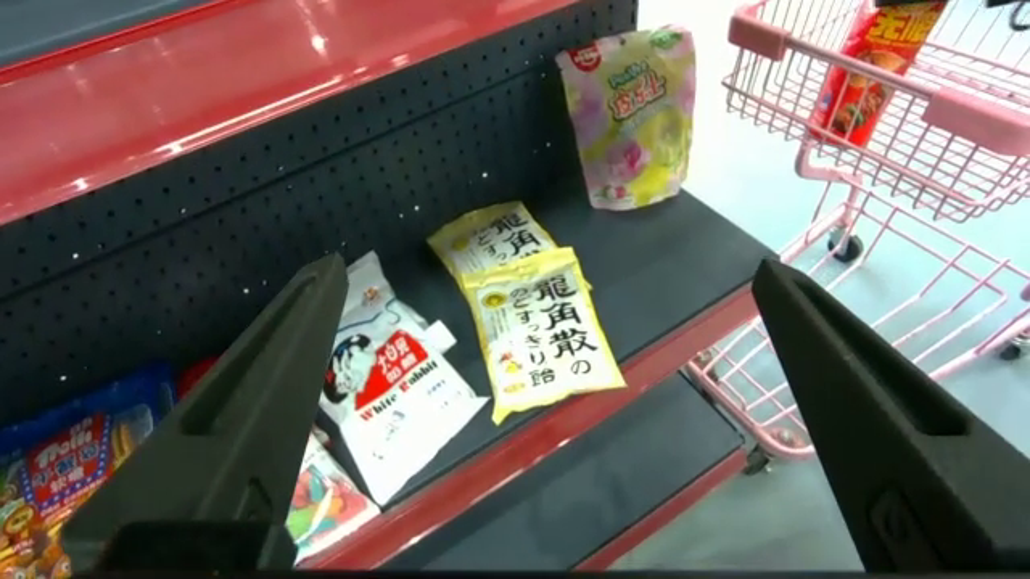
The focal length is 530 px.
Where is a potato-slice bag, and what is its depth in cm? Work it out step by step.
Pixel: (552, 362)
Edges: (481, 348), (595, 315)
Span in pixels = √((595 − 481)² + (348 − 315)²) = 119 px
Real span ≈ 12.4 cm
Depth = focal length × real span / span in pixels = 530 × 12.4 / 119 = 55.2 cm
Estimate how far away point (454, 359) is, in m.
0.56
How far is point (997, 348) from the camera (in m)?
1.06
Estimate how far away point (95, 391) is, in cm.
55.7
